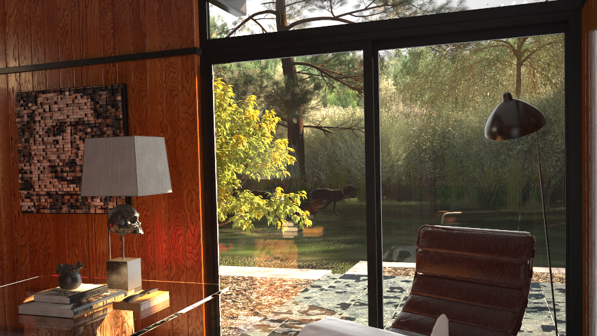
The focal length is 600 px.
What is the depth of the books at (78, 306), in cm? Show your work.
Endpoints: (18, 307), (124, 294)
True span ~ 45.8 cm
Apparent span = sqrt((124 - 18)**2 + (307 - 294)**2) = 107 px
Distance from the camera = focal length * true span / apparent span = 600 * 45.8 / 107 = 256.8 cm
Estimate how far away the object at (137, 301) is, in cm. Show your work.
Endpoints: (117, 309), (167, 291)
True span ~ 22.6 cm
Apparent span = sqrt((167 - 117)**2 + (309 - 291)**2) = 53 px
Distance from the camera = focal length * true span / apparent span = 600 * 22.6 / 53 = 255.8 cm
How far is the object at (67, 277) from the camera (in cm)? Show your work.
Endpoints: (56, 267), (83, 267)
True span ~ 11.6 cm
Apparent span = 83 - 56 = 27 px
Distance from the camera = focal length * true span / apparent span = 600 * 11.6 / 27 = 257.8 cm
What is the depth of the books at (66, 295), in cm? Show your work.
Endpoints: (34, 300), (107, 289)
True span ~ 32.1 cm
Apparent span = sqrt((107 - 34)**2 + (300 - 289)**2) = 74 px
Distance from the camera = focal length * true span / apparent span = 600 * 32.1 / 74 = 260.3 cm
